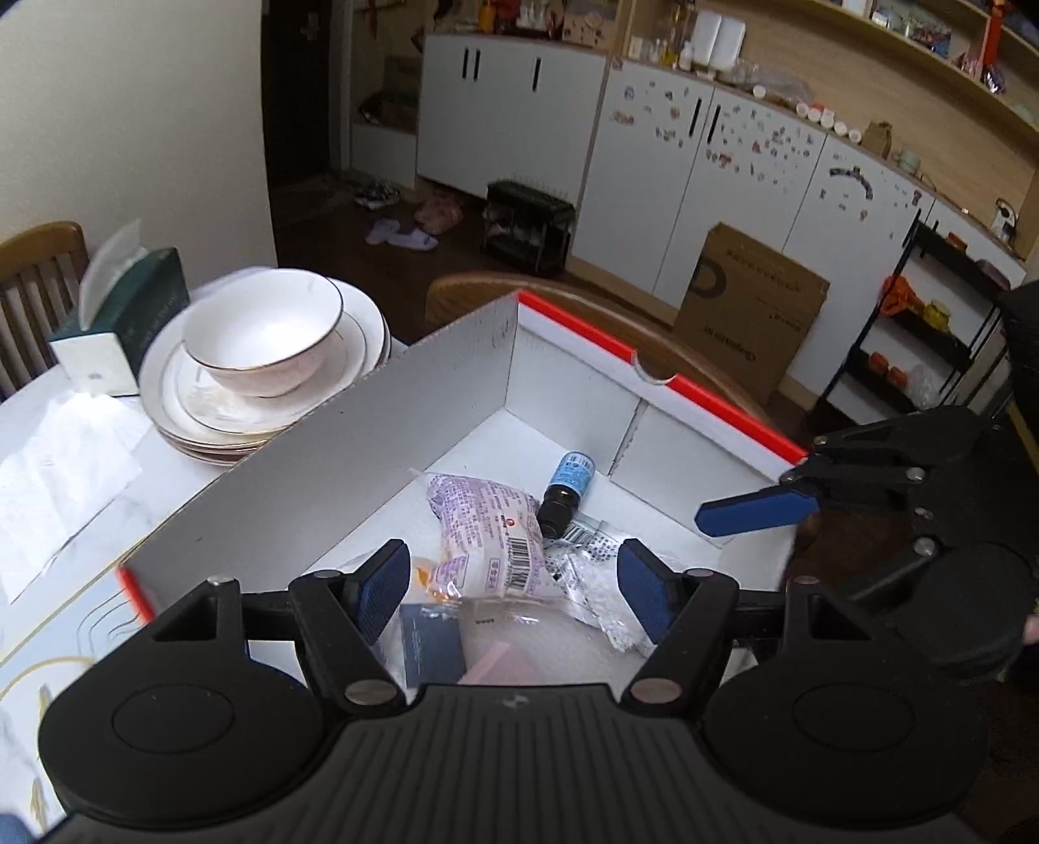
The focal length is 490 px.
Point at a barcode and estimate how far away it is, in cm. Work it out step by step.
Position in the image: (517, 546)
Opposite edges: (518, 538), (518, 589)
Size in pixels = 589 − 538 = 51 px
Actual size ≈ 2.6 cm
Depth = focal length × actual size / size in pixels = 490 × 2.6 / 51 = 25.0 cm
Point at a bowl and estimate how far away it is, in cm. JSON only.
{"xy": [258, 335], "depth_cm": 31.9}
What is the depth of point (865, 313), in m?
1.294
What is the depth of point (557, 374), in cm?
32.8
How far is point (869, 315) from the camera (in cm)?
128.9
